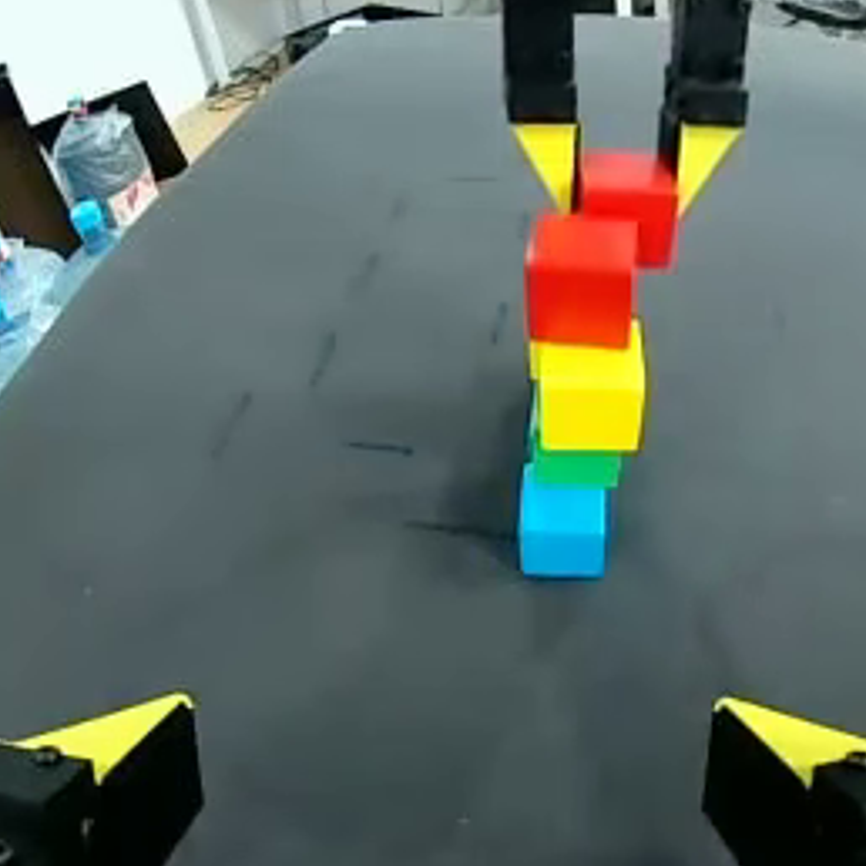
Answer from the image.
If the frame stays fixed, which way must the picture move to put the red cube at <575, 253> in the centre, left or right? Left
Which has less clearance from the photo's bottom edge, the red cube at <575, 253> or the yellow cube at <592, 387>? The yellow cube
